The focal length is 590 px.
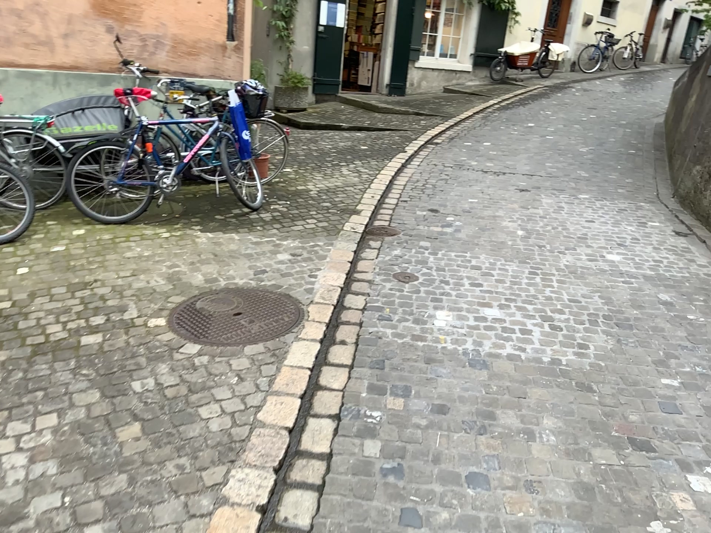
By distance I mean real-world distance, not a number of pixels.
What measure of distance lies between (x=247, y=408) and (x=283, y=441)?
0.86 feet

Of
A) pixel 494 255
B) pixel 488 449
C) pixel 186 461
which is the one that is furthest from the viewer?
pixel 494 255

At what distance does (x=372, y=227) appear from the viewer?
16.0 feet

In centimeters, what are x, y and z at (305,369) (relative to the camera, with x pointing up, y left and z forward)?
(-48, 21, 277)

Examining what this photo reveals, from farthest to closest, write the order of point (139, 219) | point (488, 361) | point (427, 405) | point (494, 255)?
point (139, 219) → point (494, 255) → point (488, 361) → point (427, 405)

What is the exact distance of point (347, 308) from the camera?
349 centimetres

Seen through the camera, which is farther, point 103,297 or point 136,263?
point 136,263

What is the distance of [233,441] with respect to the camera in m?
2.26

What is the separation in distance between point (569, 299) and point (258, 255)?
2085mm

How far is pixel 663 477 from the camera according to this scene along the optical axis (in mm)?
2250

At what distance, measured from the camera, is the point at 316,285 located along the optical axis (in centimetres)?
367

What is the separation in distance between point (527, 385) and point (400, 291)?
117 centimetres

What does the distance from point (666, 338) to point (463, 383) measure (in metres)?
1.36

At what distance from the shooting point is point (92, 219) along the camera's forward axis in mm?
4727

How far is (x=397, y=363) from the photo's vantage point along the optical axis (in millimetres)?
2939

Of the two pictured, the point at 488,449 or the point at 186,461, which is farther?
the point at 488,449

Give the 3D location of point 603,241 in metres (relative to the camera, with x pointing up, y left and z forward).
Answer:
(0.21, -2.08, 4.87)

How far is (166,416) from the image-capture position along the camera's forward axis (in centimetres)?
240

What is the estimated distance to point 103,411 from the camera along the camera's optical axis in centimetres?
244

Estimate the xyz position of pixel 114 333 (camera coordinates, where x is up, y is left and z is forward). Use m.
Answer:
(-0.34, 1.21, 3.05)

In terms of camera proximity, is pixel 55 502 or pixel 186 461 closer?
pixel 55 502

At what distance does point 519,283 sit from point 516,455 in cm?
183

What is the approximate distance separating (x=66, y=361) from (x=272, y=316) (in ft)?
3.39
